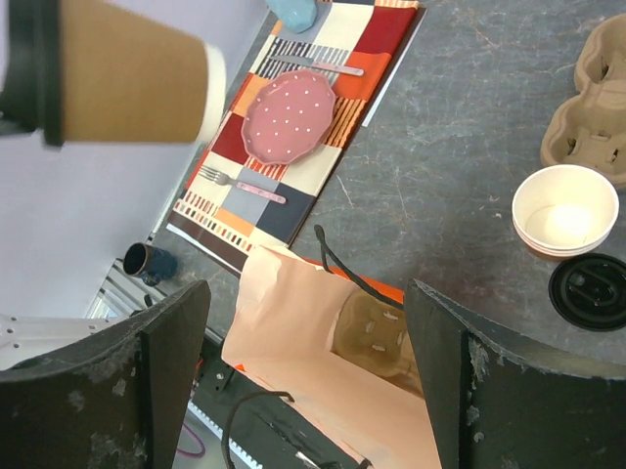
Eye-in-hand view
Which sits closer to the camera, the bag seen at (318, 337) or the pink dotted plate seen at (288, 121), in this frame? -> the bag
Would you mind estimating how wide the blue mug seen at (153, 264) is? -> roughly 64 millimetres
